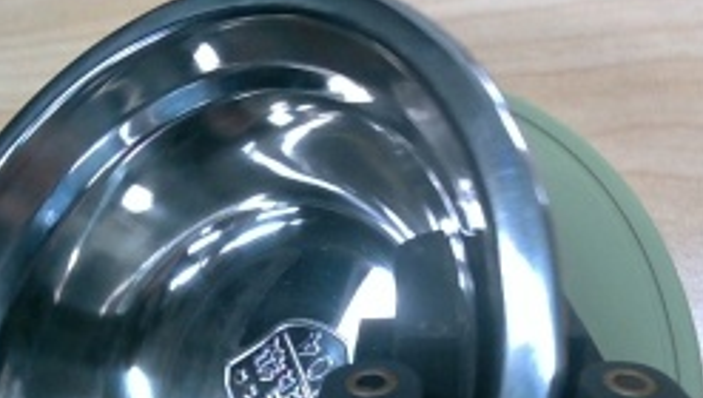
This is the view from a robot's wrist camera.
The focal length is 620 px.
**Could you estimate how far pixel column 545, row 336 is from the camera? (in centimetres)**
6.8 centimeters.

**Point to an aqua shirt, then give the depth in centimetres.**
Not in frame.

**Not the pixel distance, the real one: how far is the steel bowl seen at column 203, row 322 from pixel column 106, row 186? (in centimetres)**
4.2 centimeters.

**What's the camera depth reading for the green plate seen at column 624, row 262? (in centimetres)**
11.2 centimeters.

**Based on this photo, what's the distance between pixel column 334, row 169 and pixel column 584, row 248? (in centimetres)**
5.2 centimeters.

